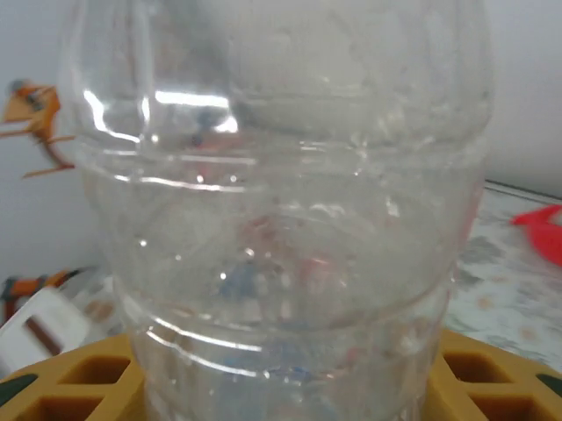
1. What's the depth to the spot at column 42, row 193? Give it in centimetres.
about 68.9 centimetres
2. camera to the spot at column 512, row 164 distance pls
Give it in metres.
about 0.587 metres
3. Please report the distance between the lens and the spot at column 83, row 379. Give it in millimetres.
about 66 millimetres
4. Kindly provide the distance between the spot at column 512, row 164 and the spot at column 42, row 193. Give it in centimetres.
about 88.2 centimetres
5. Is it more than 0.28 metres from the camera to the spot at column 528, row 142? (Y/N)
Y
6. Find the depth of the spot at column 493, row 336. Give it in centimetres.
about 44.2 centimetres
